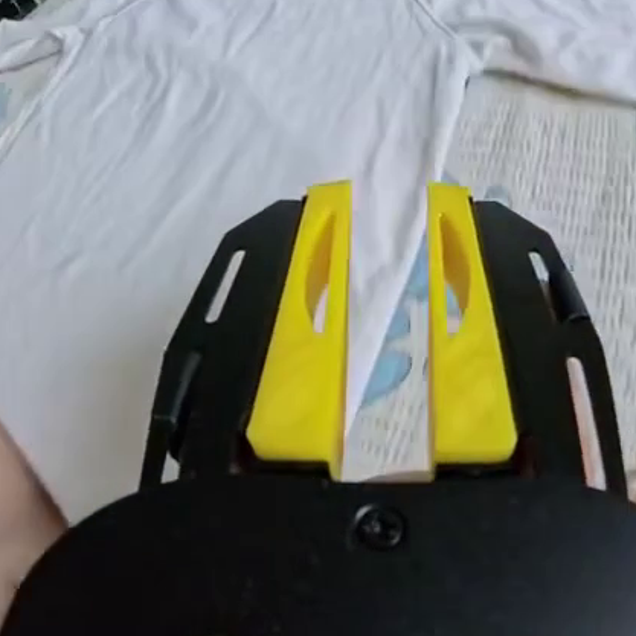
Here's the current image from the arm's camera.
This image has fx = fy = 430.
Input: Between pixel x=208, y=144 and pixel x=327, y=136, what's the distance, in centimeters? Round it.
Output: Approximately 13cm
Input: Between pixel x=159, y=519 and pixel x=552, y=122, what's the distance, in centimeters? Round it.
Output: Approximately 43cm
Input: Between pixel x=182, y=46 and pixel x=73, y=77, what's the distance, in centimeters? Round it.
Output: Approximately 22cm
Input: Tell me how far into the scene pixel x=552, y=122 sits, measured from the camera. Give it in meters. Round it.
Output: Approximately 0.34m
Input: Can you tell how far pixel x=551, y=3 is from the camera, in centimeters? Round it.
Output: Approximately 38cm
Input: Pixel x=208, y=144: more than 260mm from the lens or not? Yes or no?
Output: Yes
